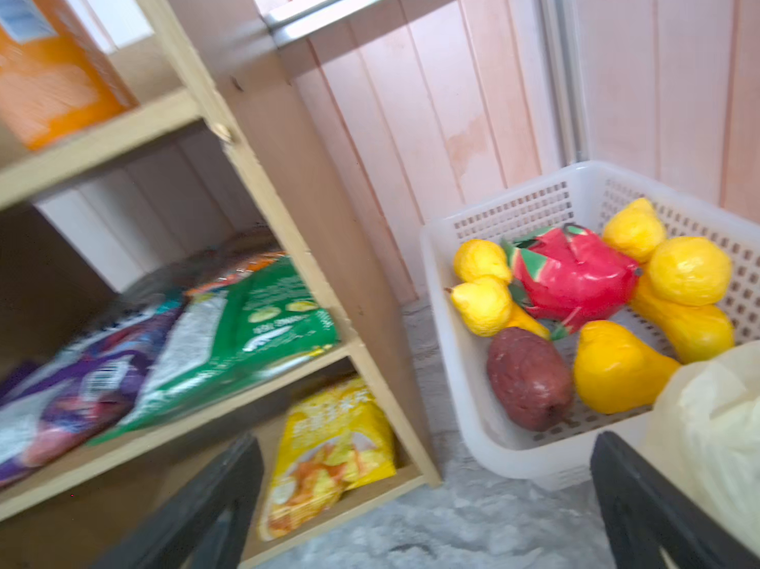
[request] How far forward of the tool tip is the white barcode label at [101, 382], along the tool axis?
[reply] 118 millimeters
[request] Is the green snack packet less than 80 millimeters from where the fingers end?
[reply] No
[request] Compared with the jaws, is the white barcode label at [101, 382] on the left or the right?
[reply] Left
